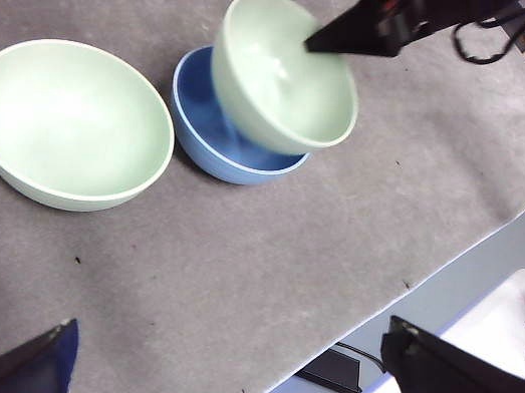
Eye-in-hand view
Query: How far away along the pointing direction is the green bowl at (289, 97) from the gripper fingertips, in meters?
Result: around 0.347 m
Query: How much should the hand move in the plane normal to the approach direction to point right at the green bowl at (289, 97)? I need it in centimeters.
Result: right 5.4 cm, up 4.8 cm
